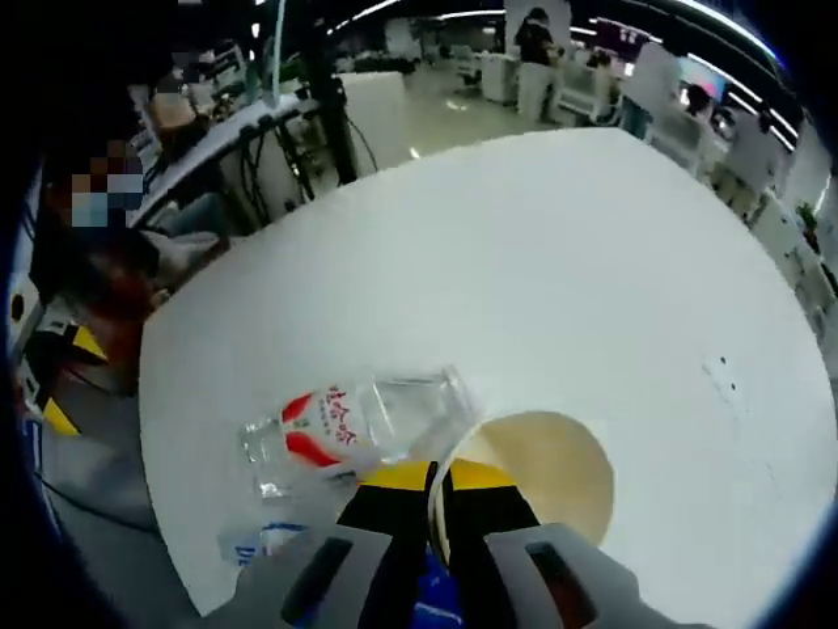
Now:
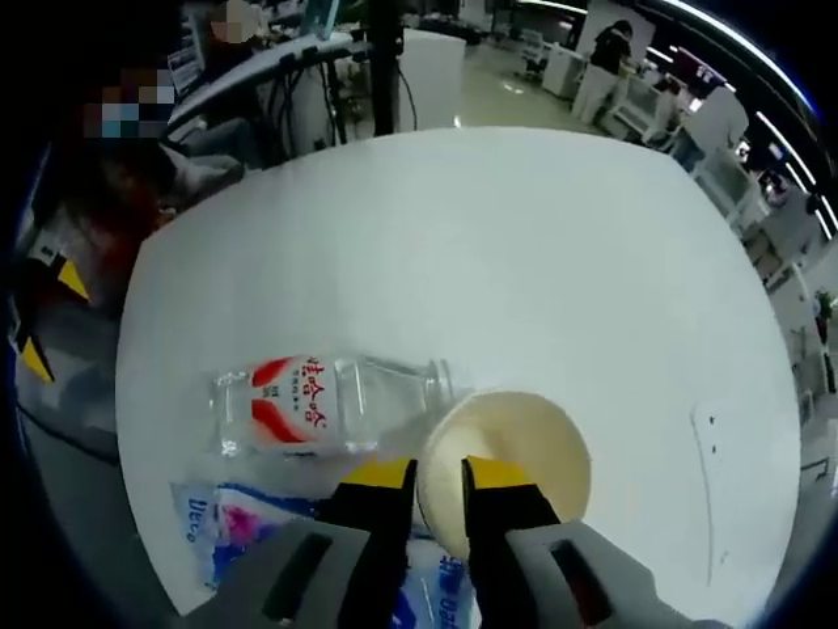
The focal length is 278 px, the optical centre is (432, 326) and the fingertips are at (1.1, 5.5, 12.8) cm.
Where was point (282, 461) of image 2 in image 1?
[322, 490]
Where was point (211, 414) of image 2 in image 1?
[246, 461]
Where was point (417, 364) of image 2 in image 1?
[429, 374]
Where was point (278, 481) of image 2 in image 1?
[321, 510]
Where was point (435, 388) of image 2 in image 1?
[449, 390]
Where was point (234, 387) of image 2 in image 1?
[265, 430]
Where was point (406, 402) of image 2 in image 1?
[425, 410]
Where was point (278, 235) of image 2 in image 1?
[275, 291]
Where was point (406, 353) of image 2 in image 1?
[416, 366]
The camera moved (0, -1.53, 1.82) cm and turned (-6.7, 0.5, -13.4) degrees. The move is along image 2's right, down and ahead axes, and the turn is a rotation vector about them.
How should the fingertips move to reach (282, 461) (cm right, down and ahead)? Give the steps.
Same point in image 1: (322, 490)
Lens distortion: significant, but it mostly cancels in the depth
With the camera's turn undone = (322, 490) rotated by (6.7, -0.5, 13.4) degrees = (295, 422)
Shift in y = 422 - 461 = -39 px
Pixels from centre = 422 - 326 = 96 px
Depth = (focal length * move down - pixels from centre * move ahead) / shift = (278 * (-1.53) - 96 * 1.82) / (-39) = (-425.34 - 174.72) / (-39) = -600.06 / (-39) = 15.4 cm
Right of the camera: about -10.4 cm
Down from the camera: about 9.3 cm
From the fingertips = (right, down, depth) - fingertips = (-10.4, 9.3, 15.4) - (1.1, 5.5, 12.8) = (-11.5, 3.8, 2.6) cm
If I closed now, would that point be between the fingertips? no
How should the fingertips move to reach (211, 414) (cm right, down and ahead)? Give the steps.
Same point in image 1: (246, 461)
Lens distortion: significant, but it mostly cancels in the depth
With the camera's turn undone = (246, 461) rotated by (6.7, -0.5, 13.4) degrees = (228, 379)
Shift in y = 379 - 414 = -35 px
Pixels from centre = 379 - 326 = 53 px
Depth = (focal length * move down - pixels from centre * move ahead) / shift = (278 * (-1.53) - 53 * 1.82) / (-35) = (-425.34 - 96.46) / (-35) = -521.8 / (-35) = 14.9 cm
Right of the camera: about -16.4 cm
Down from the camera: about 6.5 cm
From the fingertips = (right, down, depth) - fingertips = (-16.4, 6.5, 14.9) - (1.1, 5.5, 12.8) = (-17.5, 1.0, 2.1) cm
If I closed now, would that point be between the fingertips? no
